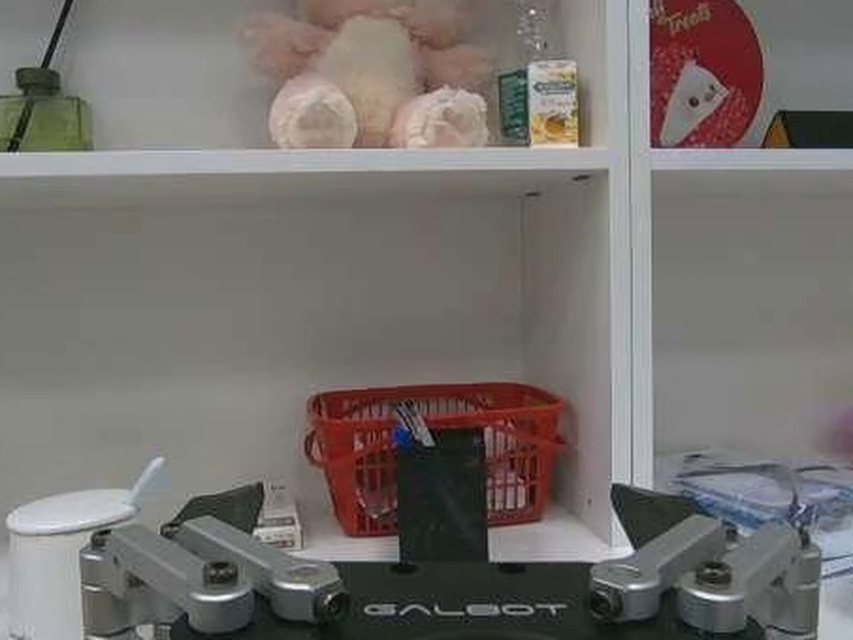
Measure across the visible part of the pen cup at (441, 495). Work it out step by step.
True span ~ 6.7 cm
Edge pixels: (397, 497), (484, 494)
Span in pixels = sqrt((484 - 397)**2 + (497 - 494)**2) = 87 px
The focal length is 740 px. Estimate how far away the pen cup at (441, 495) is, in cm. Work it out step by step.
Distance from the camera = focal length * true span / span in pixels = 740 * 6.7 / 87 = 57.0 cm
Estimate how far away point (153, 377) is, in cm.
80.6
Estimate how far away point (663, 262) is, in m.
0.89
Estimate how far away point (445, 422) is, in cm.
65.6
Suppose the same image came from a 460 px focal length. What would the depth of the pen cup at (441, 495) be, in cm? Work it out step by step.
Distance from the camera = focal length * true span / span in pixels = 460 * 6.7 / 87 = 35.4 cm
